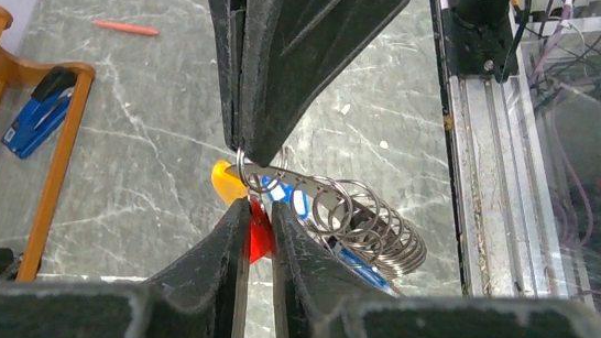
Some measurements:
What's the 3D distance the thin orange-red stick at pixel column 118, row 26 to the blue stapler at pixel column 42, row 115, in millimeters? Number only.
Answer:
199
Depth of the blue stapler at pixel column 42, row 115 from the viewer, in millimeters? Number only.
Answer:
651
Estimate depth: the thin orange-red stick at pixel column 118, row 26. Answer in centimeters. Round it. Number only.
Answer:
73
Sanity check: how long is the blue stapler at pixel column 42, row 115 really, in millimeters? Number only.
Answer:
149
